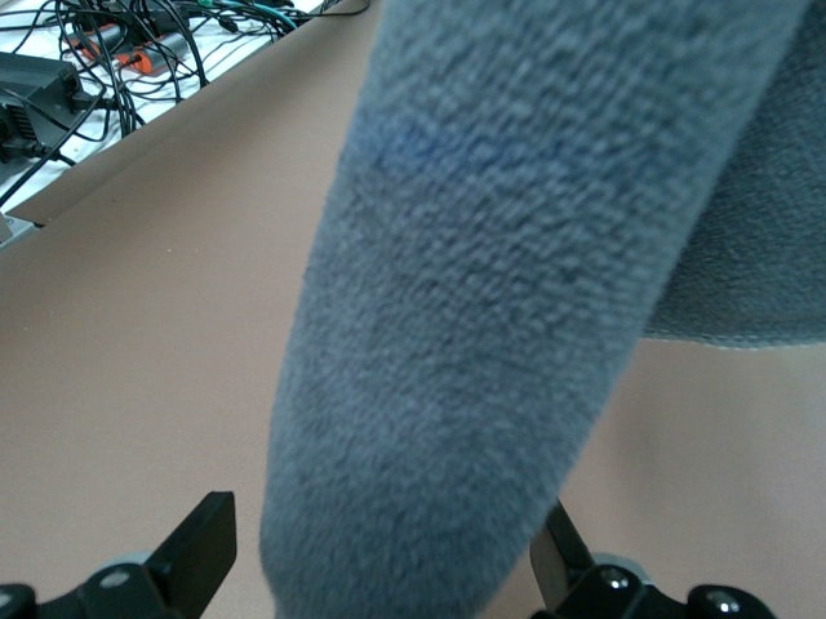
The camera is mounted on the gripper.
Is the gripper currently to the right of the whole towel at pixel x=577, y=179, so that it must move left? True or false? false
